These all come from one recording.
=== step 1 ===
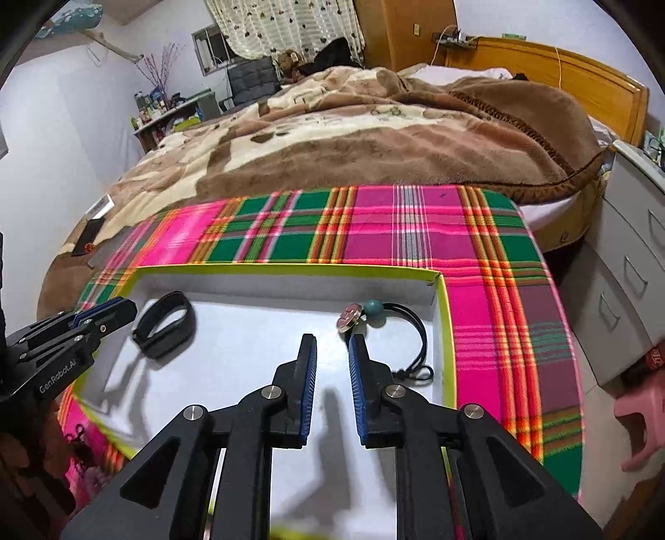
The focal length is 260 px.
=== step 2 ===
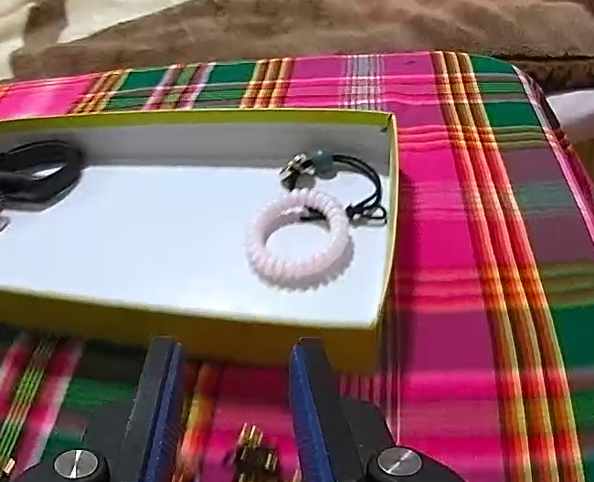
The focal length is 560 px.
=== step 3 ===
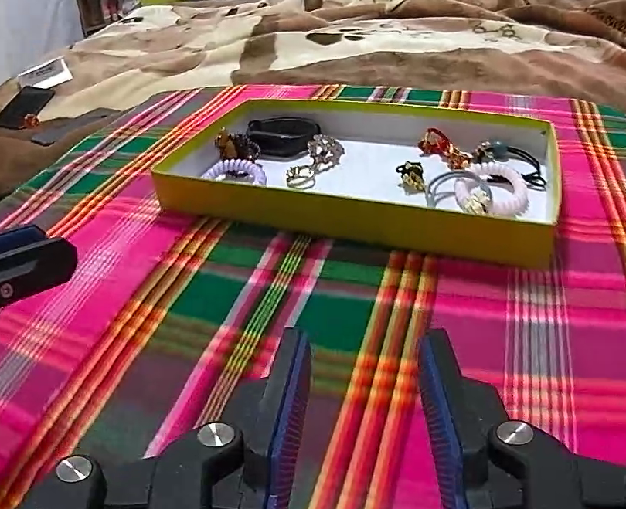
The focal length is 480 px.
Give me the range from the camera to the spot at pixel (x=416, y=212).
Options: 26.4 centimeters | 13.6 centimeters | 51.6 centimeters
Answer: 26.4 centimeters
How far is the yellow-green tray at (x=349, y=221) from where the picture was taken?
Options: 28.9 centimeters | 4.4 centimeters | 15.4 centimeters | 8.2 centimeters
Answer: 28.9 centimeters
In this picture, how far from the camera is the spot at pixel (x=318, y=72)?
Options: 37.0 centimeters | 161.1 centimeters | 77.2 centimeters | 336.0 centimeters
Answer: 77.2 centimeters
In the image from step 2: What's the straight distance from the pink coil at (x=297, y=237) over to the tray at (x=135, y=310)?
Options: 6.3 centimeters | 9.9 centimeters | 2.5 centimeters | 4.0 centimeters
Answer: 9.9 centimeters
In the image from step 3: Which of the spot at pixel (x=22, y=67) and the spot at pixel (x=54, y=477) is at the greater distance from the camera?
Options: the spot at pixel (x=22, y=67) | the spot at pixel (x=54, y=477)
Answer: the spot at pixel (x=22, y=67)
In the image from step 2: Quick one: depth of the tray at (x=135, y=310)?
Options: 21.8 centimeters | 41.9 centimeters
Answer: 21.8 centimeters
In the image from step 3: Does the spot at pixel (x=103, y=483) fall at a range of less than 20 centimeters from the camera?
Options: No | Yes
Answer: Yes
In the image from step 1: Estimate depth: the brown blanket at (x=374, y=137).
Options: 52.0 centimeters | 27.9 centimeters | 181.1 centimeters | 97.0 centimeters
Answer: 52.0 centimeters
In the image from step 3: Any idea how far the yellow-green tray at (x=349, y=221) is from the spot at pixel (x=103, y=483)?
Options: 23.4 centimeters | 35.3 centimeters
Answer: 23.4 centimeters
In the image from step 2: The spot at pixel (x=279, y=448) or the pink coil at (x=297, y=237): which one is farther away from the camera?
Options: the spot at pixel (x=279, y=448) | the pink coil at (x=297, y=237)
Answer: the pink coil at (x=297, y=237)
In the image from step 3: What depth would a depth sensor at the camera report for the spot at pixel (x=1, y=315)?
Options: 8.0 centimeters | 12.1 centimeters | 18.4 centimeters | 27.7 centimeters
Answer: 27.7 centimeters
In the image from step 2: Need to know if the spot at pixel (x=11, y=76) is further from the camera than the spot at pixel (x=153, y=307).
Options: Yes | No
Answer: Yes
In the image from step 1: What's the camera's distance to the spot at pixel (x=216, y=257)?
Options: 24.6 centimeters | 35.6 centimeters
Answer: 24.6 centimeters
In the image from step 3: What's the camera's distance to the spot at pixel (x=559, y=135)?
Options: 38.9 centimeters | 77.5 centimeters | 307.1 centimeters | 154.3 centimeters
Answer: 38.9 centimeters
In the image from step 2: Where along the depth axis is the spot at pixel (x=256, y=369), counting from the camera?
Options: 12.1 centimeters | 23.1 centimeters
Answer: 23.1 centimeters
